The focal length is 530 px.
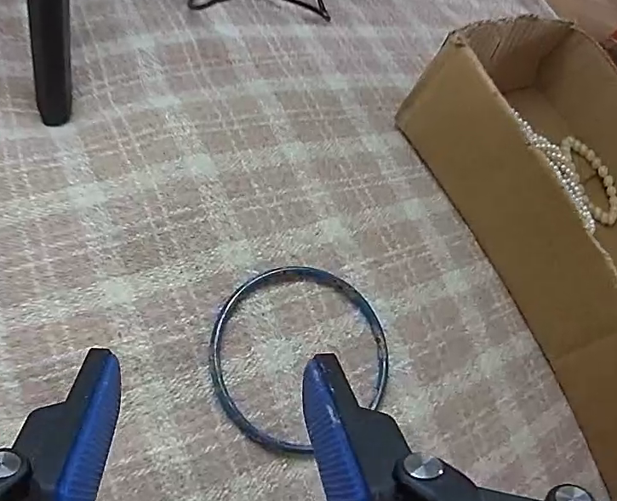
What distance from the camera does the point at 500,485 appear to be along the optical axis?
0.656 feet

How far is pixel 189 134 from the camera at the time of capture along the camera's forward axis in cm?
21.7

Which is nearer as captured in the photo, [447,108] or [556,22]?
[447,108]

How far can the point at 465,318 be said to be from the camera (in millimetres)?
231

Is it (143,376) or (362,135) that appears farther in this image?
(362,135)

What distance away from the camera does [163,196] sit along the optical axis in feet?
0.651

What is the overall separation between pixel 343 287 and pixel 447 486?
0.136 m

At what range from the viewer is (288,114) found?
24.5 centimetres

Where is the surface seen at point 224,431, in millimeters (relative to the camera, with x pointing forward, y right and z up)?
(168, -27, -61)

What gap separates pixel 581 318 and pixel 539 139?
12.4 centimetres

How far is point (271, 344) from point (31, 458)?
12.1 centimetres

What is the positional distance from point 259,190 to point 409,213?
0.245ft

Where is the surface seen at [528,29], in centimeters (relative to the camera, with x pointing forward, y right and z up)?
(28.2, 14.0, 13.0)

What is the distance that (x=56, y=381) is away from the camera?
152mm

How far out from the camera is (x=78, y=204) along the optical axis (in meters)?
0.182

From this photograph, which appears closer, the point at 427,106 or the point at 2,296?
the point at 2,296

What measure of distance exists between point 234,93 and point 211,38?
0.039 meters

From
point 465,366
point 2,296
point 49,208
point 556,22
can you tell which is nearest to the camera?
point 2,296

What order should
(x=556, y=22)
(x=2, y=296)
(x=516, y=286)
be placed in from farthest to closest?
(x=556, y=22) > (x=516, y=286) > (x=2, y=296)

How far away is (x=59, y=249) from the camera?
172 millimetres

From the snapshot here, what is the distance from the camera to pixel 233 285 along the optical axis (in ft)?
0.636

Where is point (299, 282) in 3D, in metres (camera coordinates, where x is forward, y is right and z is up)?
(0.206, -0.004, -0.013)

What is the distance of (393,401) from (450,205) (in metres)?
0.109
